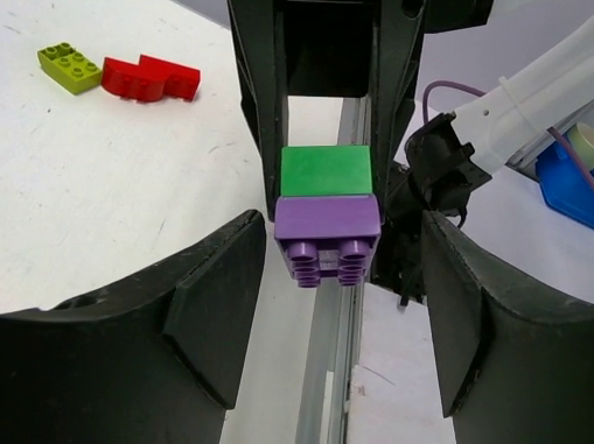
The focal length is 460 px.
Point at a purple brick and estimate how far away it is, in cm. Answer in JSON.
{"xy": [328, 225], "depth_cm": 13.8}
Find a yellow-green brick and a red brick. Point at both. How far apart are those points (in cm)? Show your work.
Yellow-green brick: pixel (69, 67), depth ≈ 44.1 cm
Red brick: pixel (151, 78), depth ≈ 47.0 cm
Difference across the image ≈ 6.8 cm
Depth difference = 47.0 - 44.1 = 2.9 cm
Straight-line distance = √(difference across the image² + depth difference²) = √(6.8² + 2.9²) = 7.4 cm
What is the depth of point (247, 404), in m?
0.350
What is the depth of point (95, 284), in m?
0.347
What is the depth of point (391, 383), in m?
0.421
